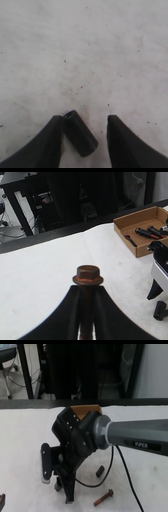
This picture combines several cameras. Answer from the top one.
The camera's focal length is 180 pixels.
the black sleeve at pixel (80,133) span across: 1.7 cm.
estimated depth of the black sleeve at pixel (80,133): 13.8 cm.
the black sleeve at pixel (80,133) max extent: 3.6 cm.
